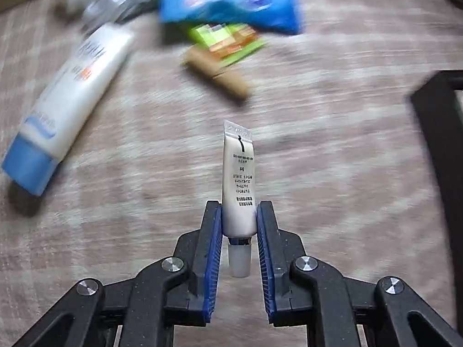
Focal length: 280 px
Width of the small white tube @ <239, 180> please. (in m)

0.015 meters

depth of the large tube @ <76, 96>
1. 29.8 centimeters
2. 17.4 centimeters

2

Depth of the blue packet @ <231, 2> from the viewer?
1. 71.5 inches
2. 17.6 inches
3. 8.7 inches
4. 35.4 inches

3

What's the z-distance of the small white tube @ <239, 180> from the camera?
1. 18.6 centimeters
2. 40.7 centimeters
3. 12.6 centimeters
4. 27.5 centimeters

3

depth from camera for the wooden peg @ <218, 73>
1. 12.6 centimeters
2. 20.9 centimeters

2

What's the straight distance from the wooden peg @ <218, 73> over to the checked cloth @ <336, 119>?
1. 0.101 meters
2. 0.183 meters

1

